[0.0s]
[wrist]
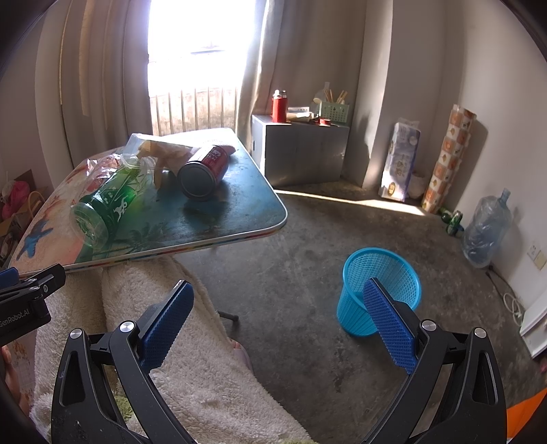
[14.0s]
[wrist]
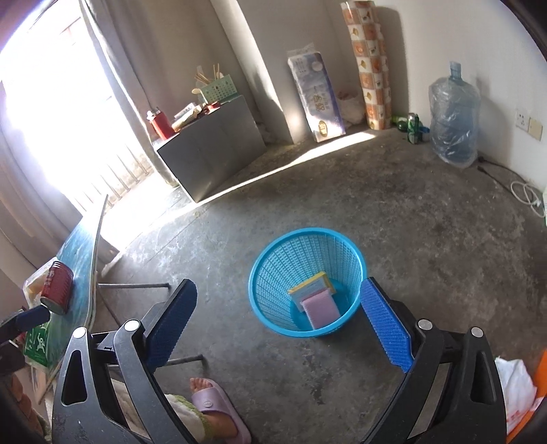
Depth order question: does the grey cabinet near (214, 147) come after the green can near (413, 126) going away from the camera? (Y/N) Y
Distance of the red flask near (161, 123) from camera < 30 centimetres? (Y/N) N
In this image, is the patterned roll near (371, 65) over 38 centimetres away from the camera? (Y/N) Y
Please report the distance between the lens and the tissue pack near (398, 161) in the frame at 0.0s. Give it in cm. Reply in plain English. About 113.4 centimetres from the camera.
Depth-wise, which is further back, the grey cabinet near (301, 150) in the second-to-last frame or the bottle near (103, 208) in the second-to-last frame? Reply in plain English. I think the grey cabinet.
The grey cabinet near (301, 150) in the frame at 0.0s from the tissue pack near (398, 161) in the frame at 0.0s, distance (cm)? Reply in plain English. I'd say 62.3 centimetres.
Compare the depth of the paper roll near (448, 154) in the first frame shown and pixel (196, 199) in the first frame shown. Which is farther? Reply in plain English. the paper roll near (448, 154) in the first frame shown
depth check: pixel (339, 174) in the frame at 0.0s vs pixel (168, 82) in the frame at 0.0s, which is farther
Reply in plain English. Pixel (168, 82) in the frame at 0.0s is more distant.
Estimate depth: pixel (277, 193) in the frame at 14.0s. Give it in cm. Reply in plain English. The camera is 94.4 centimetres from pixel (277, 193) in the frame at 14.0s.
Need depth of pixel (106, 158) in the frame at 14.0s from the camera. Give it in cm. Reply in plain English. Estimated at 157.0 centimetres.
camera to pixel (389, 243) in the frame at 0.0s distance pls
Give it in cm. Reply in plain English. 95.7 centimetres from the camera.
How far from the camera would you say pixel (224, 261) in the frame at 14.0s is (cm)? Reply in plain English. The camera is 78.8 centimetres from pixel (224, 261) in the frame at 14.0s.
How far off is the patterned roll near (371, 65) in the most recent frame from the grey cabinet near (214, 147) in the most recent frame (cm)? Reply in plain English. 94.3 centimetres
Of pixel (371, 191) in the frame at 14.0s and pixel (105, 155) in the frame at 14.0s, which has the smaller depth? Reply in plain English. Pixel (371, 191) in the frame at 14.0s.
